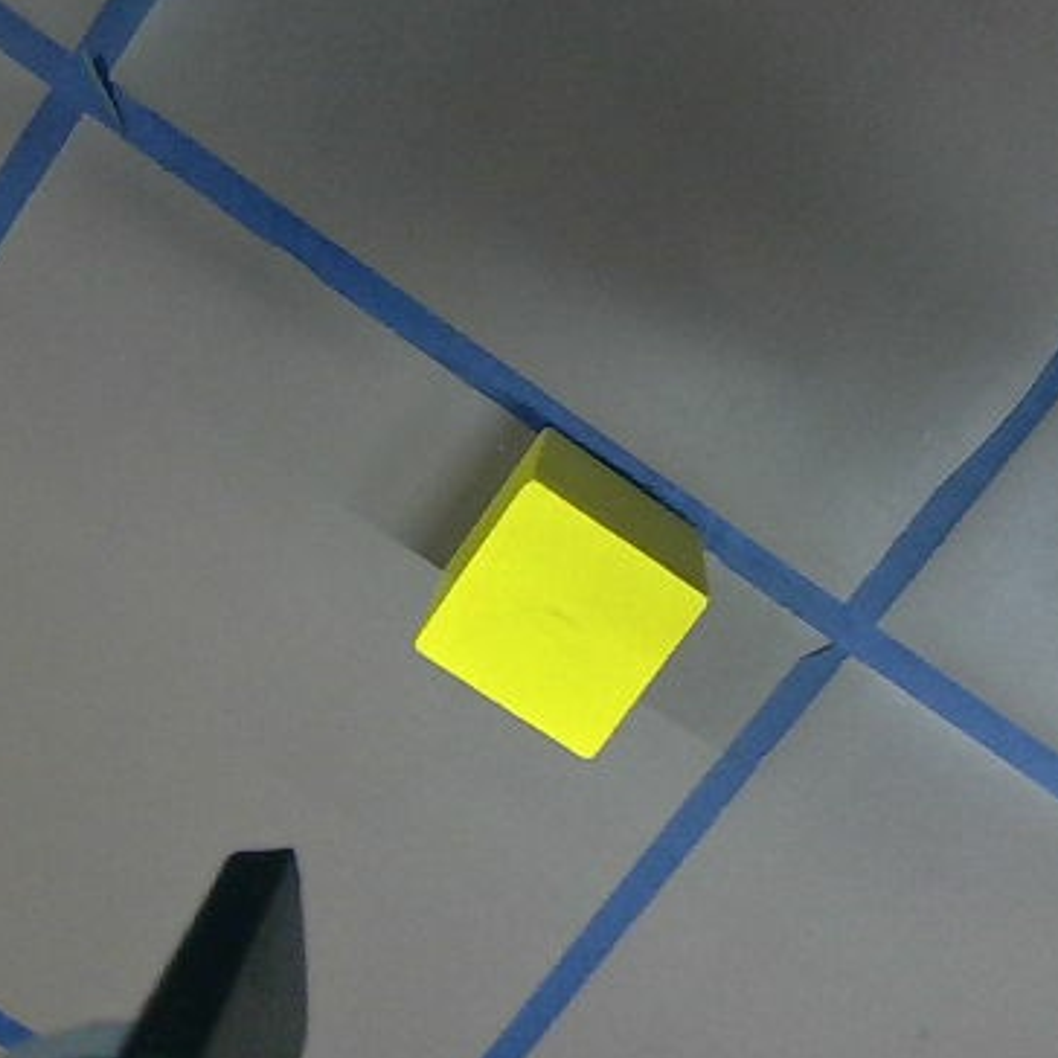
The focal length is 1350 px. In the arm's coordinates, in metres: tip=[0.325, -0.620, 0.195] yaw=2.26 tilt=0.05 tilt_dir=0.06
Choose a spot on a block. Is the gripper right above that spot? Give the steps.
Block: pixel (574, 588)
Where the gripper would land: (675, 498)
Gap right in the picture ~ -0.023 m
Gap up in the picture ~ -0.009 m
Picture right, in the arm's axes = (cos(yaw), sin(yaw)) = (cos(2.26), sin(2.26)) = (-0.636, 0.772)
Picture up, in the arm's axes = (-sin(yaw), cos(yaw)) = (-0.772, -0.636)
Move = gap right * picture right + gap up * picture up = -0.023 * (-0.636, 0.772) + (-0.009) * (-0.772, -0.636) = (0.022, -0.012) m
Goal = tip + move = (0.325, -0.620) + (0.022, -0.012) = (0.347, -0.632) m
Length of the move = sqrt(0.022**2 + (-0.012)**2) = 0.025 m
Lined up (within 0.02 m)? 0.025 >= 0.02, so no
